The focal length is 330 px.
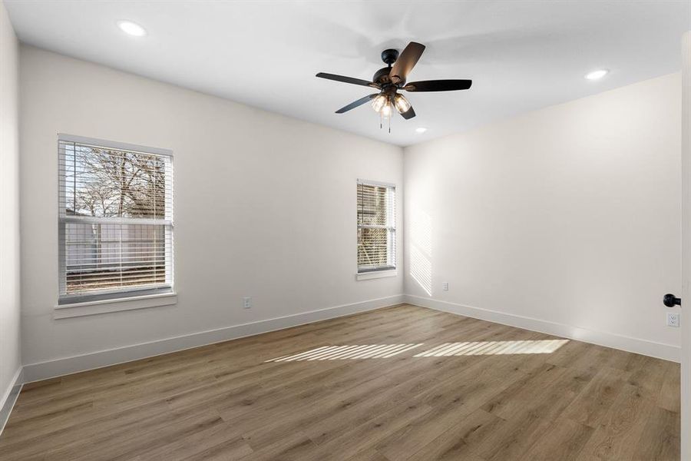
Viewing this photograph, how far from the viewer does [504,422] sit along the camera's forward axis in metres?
2.13

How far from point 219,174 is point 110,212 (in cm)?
110

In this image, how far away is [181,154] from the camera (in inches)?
136

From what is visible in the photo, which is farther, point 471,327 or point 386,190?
point 386,190

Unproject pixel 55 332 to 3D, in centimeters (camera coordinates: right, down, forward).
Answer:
(-246, 86, 280)

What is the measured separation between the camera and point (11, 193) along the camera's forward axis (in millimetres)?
2420

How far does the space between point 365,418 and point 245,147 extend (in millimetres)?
3129

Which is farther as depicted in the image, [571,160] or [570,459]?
[571,160]

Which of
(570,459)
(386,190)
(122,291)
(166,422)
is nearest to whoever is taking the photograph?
(570,459)

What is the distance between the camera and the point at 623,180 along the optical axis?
3.44 metres

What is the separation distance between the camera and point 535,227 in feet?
13.5

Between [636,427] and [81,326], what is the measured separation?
4258mm

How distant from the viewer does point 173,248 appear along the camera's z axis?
3412 millimetres

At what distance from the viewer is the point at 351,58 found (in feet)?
9.61

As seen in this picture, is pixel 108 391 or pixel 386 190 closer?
pixel 108 391

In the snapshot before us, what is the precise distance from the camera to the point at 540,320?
160 inches

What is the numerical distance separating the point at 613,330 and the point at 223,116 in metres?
4.85

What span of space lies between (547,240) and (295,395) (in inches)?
134

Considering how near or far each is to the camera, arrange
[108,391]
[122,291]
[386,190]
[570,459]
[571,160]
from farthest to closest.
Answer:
1. [386,190]
2. [571,160]
3. [122,291]
4. [108,391]
5. [570,459]

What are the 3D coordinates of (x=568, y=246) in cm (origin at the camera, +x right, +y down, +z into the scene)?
(259, 18, 384)

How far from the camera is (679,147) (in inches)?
126

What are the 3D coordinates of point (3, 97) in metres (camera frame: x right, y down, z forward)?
(-2.27, -0.88, 2.19)

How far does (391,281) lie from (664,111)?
389 cm
